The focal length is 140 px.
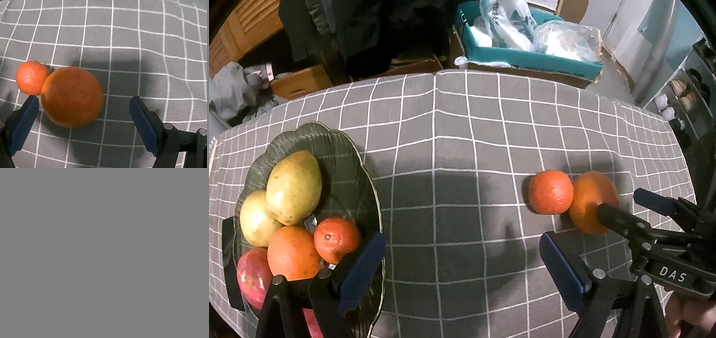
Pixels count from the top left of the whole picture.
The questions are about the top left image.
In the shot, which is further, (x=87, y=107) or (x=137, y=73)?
(x=137, y=73)

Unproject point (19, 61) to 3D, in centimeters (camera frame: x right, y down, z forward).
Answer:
(-12.4, -3.0, 17.3)

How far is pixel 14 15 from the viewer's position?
18.3 centimetres

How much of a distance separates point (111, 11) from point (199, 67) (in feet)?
0.55

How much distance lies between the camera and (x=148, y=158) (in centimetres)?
15.6

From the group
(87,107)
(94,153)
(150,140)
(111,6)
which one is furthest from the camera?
(111,6)

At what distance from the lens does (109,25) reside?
0.18m

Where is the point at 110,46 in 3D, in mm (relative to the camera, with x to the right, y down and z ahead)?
(10, -50, 183)

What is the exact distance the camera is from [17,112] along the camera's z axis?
0.262 ft

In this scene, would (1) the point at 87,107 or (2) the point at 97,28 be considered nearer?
(1) the point at 87,107

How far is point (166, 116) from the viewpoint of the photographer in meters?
0.17

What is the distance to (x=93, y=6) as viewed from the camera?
185mm

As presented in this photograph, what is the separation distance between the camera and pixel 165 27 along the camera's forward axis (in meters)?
0.18

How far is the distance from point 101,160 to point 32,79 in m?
0.13

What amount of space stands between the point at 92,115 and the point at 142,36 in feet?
0.42

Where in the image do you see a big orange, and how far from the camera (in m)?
(72,96), 0.122 m

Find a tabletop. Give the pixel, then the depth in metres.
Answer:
[156,42], 0.183 metres

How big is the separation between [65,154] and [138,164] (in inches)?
3.71

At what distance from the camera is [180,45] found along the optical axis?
7.21 inches
